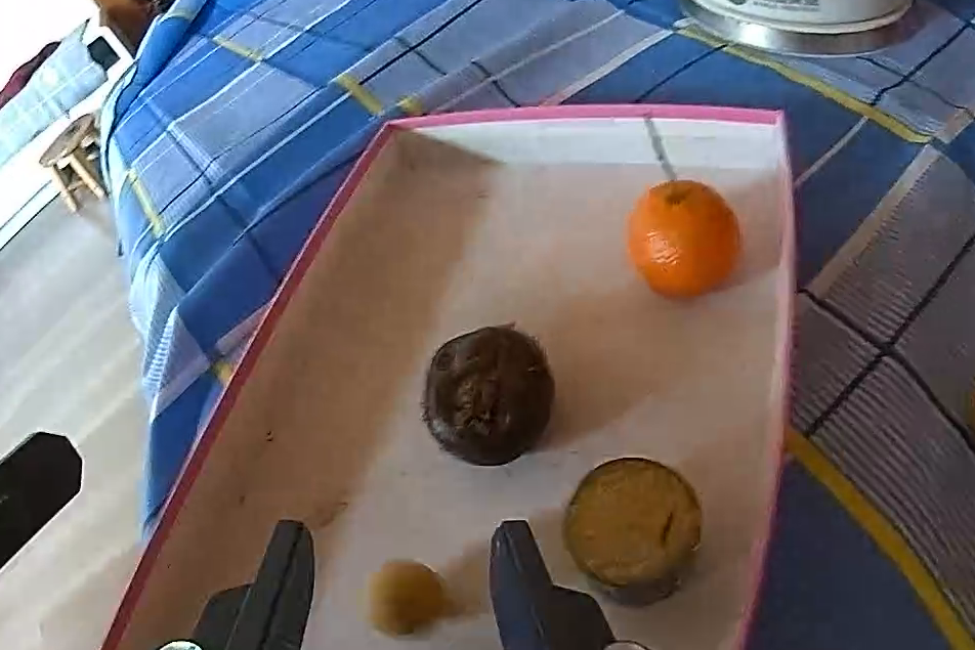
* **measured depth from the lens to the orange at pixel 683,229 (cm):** 18.7
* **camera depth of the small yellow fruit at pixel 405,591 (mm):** 180
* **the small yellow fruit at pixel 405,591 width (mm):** 24
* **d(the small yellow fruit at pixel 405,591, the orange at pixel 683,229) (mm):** 144
